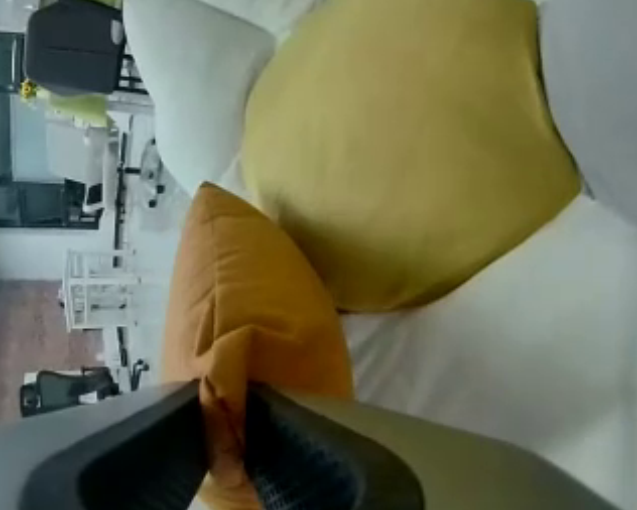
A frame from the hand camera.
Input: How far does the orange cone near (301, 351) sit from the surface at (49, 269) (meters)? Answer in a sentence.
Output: I can't find the orange cone in this picture.
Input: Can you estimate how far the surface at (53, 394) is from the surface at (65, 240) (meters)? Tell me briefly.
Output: Best guess: 3.65 m.
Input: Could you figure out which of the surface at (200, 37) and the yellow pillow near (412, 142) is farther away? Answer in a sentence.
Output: The surface at (200, 37) is the more distant one.
